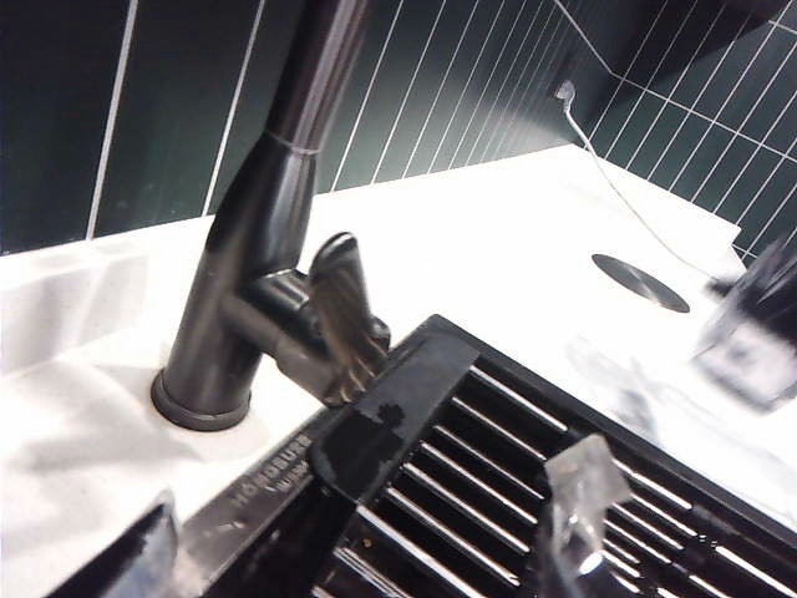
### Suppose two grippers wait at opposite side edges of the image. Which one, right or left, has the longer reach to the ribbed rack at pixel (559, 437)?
Left

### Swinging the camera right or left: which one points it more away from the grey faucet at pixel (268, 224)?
Right

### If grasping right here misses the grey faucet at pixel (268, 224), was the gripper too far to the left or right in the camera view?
Right

